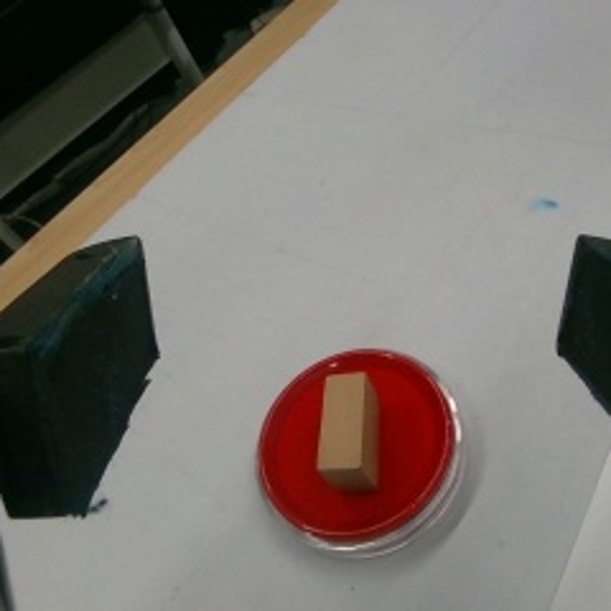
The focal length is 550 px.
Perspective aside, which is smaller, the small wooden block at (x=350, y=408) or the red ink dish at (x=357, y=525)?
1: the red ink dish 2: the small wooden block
2
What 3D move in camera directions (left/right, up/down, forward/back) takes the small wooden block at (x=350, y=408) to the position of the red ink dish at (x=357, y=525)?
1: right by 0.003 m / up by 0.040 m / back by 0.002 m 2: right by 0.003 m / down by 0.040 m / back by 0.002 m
2
